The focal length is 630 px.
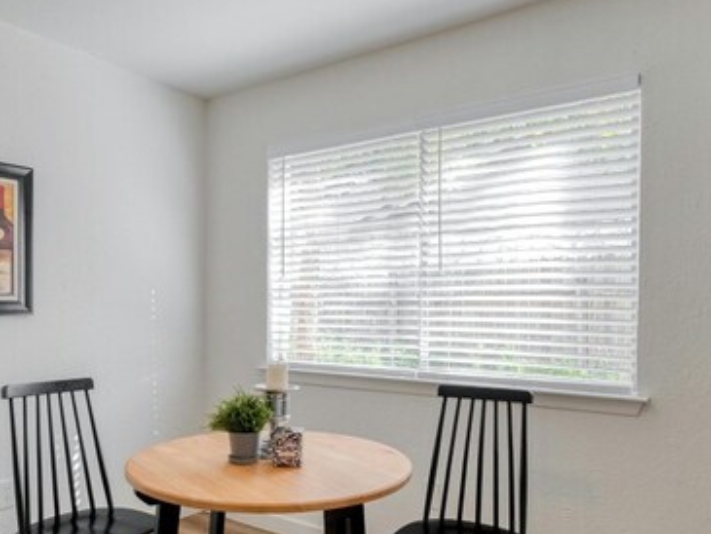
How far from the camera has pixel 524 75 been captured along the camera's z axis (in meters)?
2.73

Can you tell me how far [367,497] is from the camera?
5.35 feet

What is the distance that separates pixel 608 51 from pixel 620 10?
15 cm

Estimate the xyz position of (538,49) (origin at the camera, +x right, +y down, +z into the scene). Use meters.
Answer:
(0.74, -0.88, 2.71)

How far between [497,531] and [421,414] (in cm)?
88

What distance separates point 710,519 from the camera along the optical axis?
2255 millimetres

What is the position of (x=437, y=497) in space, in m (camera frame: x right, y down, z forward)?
(0.37, 1.06, 2.83)

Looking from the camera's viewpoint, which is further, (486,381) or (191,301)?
(191,301)

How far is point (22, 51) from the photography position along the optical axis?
281 cm

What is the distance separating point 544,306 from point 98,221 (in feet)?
7.17

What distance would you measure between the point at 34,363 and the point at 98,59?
156 cm

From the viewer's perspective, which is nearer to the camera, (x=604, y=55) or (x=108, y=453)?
(x=604, y=55)

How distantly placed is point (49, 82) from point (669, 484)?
3.14 m

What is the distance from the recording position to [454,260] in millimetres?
2859

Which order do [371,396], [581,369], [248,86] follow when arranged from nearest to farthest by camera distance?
[581,369], [371,396], [248,86]

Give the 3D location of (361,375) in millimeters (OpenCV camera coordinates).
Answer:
(23, 541, 3092)

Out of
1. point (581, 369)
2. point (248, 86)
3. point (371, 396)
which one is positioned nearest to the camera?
point (581, 369)

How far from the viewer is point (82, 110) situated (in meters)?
3.08

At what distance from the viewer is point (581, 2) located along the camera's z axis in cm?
264

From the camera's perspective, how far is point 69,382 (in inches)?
90.3

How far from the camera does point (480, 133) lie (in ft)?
9.28

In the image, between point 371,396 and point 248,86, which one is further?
point 248,86

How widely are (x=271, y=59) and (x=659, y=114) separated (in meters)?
1.81
